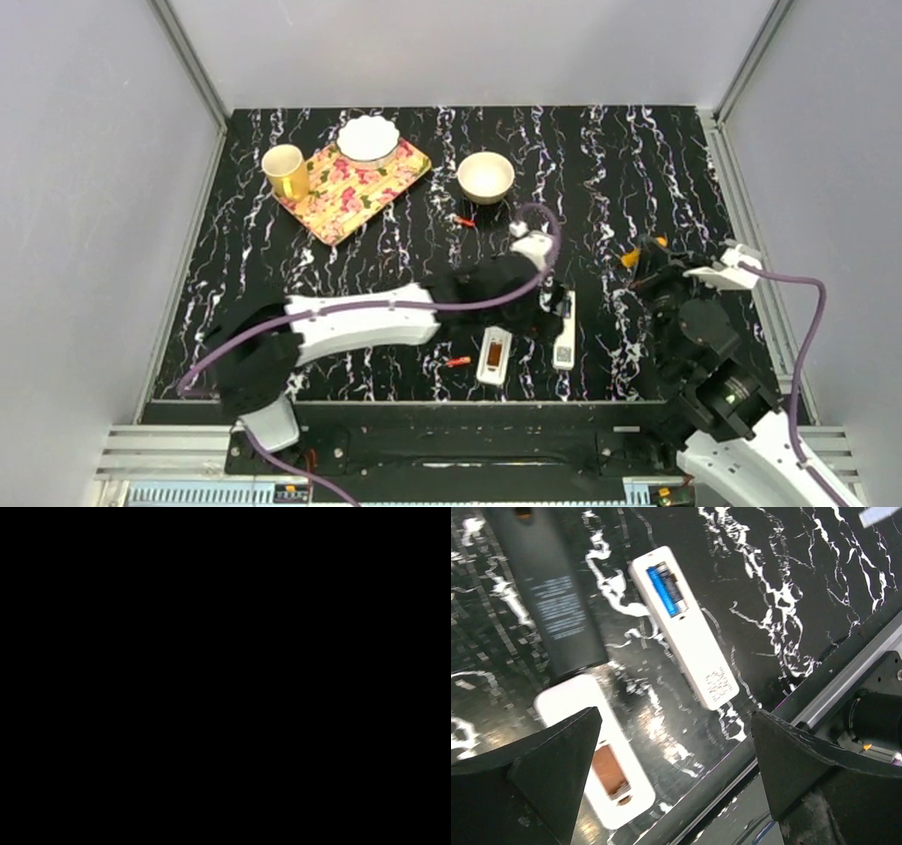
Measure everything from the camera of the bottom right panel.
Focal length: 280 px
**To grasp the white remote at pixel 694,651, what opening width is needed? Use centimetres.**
Roughly 4 cm

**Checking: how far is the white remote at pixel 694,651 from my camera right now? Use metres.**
Roughly 0.25 m

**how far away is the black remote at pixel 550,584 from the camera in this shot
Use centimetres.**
Roughly 21 cm

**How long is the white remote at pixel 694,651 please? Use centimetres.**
Roughly 15 cm

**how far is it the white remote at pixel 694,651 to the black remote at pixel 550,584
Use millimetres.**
Roughly 127 mm

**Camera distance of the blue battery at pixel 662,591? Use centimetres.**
Roughly 23 cm

